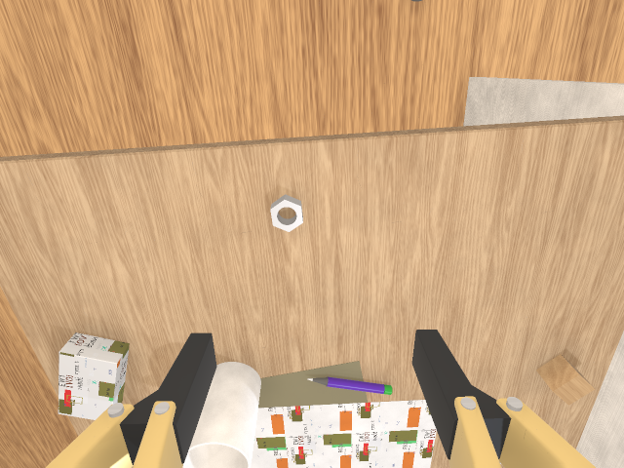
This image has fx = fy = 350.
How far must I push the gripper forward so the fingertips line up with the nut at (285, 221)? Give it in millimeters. 229 mm
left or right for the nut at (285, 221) left
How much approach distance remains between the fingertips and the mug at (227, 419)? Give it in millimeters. 159 mm
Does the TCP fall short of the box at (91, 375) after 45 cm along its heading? no
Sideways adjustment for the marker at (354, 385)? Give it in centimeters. 5.8 cm right
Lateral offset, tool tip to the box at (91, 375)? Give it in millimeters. 269 mm left
